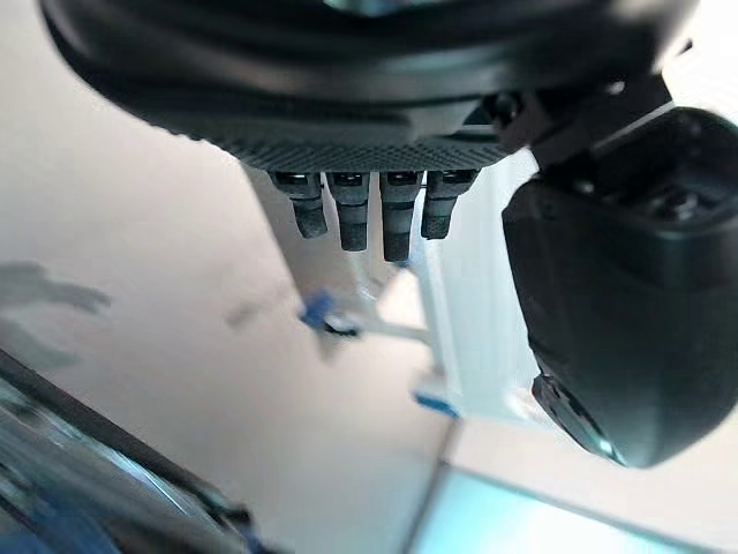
Question: What depth does the camera see pixel (607, 377) at?
Answer: Approximately 2.4 in

Question: Tell me the distance between the camera and pixel (360, 204).
Answer: Approximately 6.0 in

Question: Can you tell how far pixel (107, 113) is from the camera?
Answer: Approximately 22.2 in

Question: Work out how far pixel (531, 369) is from the camera's viewpoint.
Answer: Approximately 24.9 in

Question: How far is pixel (544, 321) from me, looking through this camera?
Answer: Approximately 2.6 in

Question: is pixel (321, 68) behind pixel (288, 308) depth-wise
Yes or no?
Answer: No

